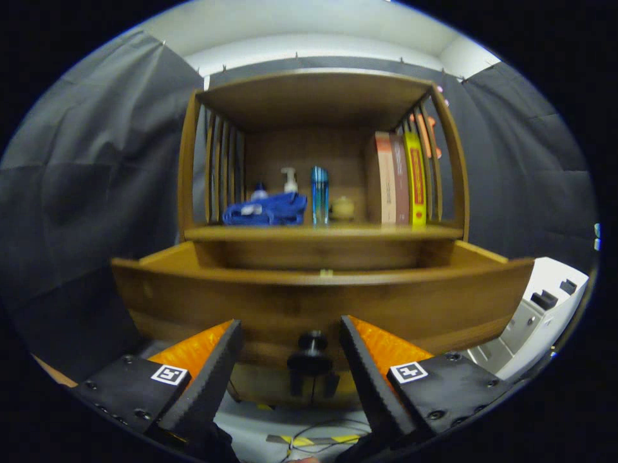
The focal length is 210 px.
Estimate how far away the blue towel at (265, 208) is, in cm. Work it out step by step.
Actual size ~ 19.3 cm
Edges: (225, 211), (305, 207)
Size in pixels = sqrt((305 - 225)**2 + (211 - 207)**2) = 80 px
Depth = focal length * actual size / size in pixels = 210 * 19.3 / 80 = 50.7 cm
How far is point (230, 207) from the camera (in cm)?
49.6
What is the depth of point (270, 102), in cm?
45.8
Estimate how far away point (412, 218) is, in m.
0.480
